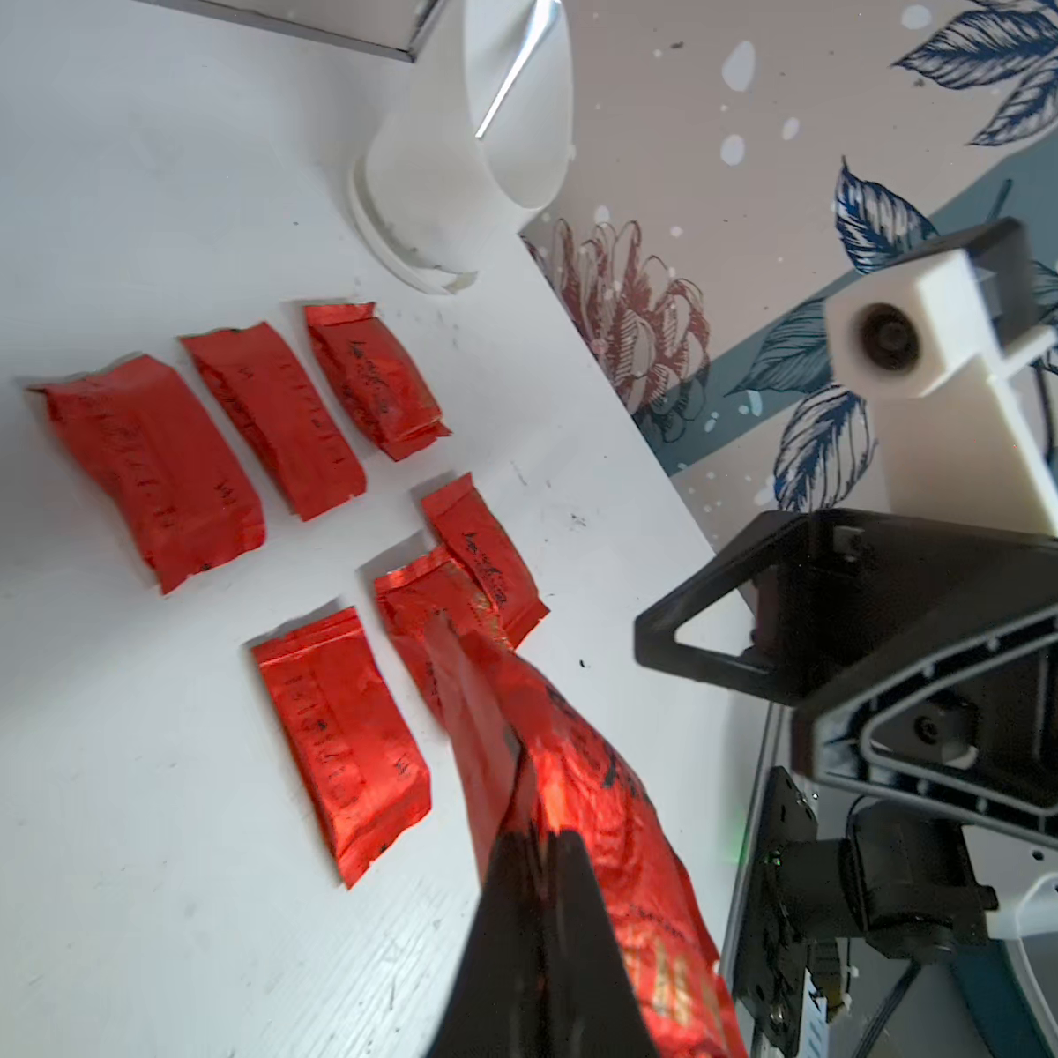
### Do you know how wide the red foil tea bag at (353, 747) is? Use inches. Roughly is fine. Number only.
2

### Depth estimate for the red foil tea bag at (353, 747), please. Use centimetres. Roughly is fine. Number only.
27

